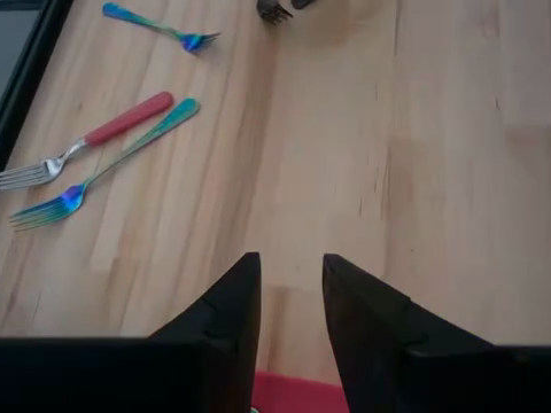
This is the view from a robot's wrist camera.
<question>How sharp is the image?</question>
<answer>Slightly soft and blurry</answer>
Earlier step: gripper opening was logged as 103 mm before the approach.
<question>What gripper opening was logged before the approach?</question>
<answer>The logged gripper opening was 103 mm.</answer>
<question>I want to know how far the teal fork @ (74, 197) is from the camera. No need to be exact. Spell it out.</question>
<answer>three hundred fifty millimetres</answer>
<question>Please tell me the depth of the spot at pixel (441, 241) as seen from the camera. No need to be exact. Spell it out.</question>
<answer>two hundred ninety-one millimetres</answer>
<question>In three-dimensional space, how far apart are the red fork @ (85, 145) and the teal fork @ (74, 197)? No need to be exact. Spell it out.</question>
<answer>fifty-six millimetres</answer>
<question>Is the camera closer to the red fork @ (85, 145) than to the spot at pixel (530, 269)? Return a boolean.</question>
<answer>false</answer>
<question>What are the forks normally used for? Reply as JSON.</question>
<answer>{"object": "fork", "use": "eating food"}</answer>
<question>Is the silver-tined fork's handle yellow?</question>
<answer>No, the handle of the silver-tined fork is red.</answer>
